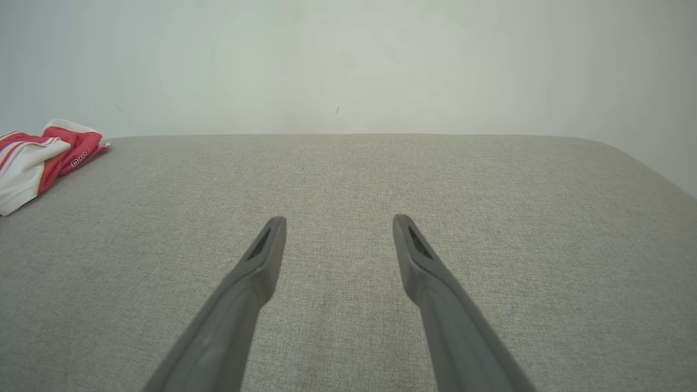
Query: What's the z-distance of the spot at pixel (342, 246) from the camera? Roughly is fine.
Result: roughly 0.24 metres
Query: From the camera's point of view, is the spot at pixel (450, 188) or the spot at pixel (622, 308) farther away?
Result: the spot at pixel (450, 188)
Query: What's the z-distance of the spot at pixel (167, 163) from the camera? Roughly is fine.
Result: roughly 0.38 metres
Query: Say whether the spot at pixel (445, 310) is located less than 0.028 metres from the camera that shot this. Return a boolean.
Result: false
